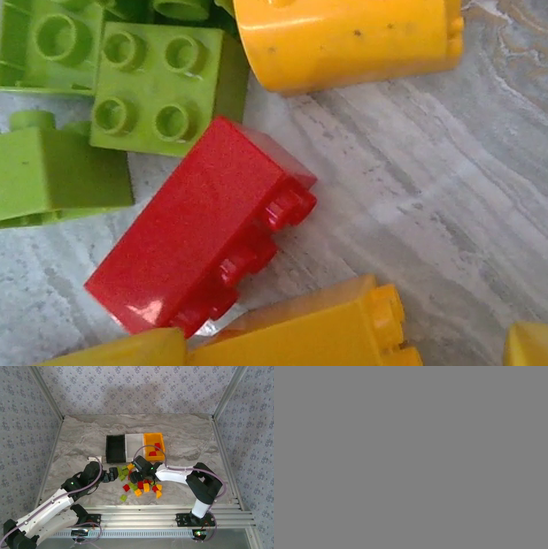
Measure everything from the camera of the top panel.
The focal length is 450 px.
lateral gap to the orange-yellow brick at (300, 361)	Left by 0.009 m.
